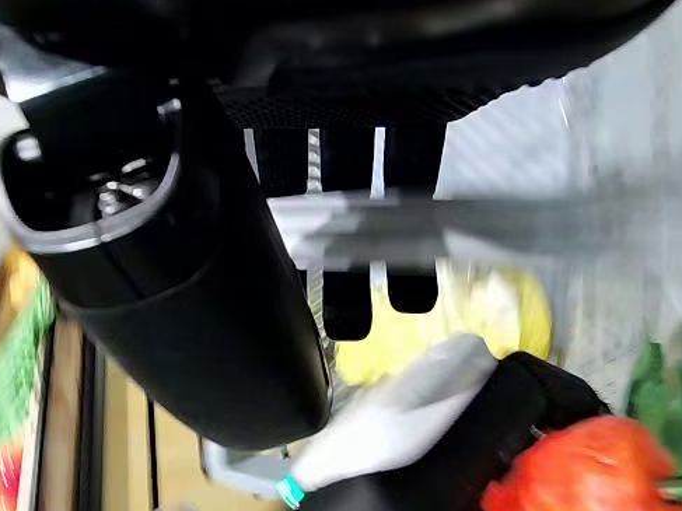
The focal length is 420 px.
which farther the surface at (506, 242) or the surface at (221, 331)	surface at (506, 242)
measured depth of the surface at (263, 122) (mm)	79
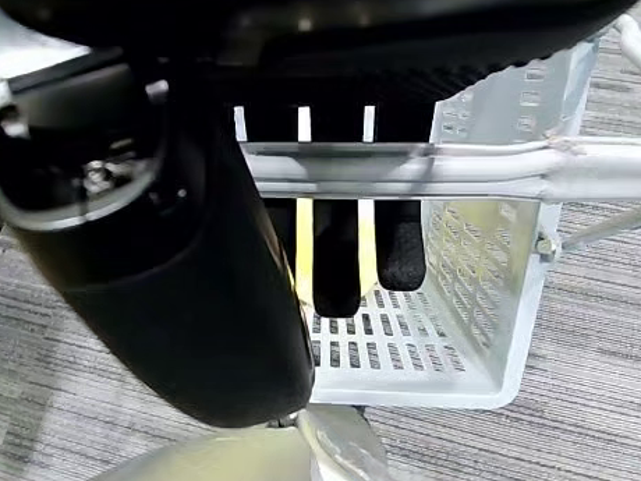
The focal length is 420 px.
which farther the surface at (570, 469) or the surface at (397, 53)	surface at (570, 469)
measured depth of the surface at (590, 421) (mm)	570
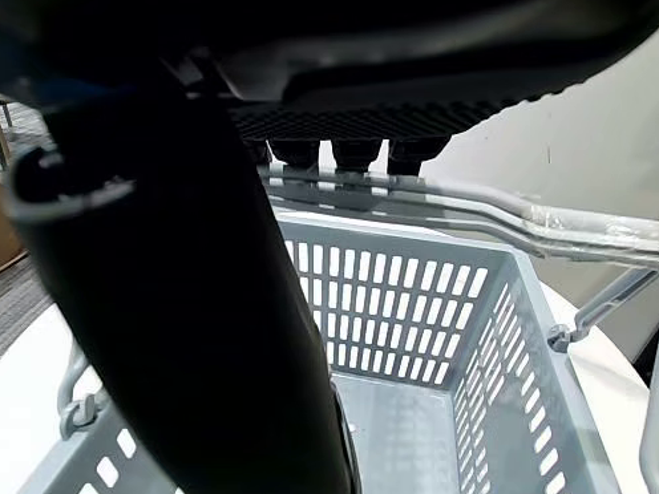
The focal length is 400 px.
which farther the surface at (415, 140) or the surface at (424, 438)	surface at (424, 438)
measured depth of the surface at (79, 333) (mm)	70
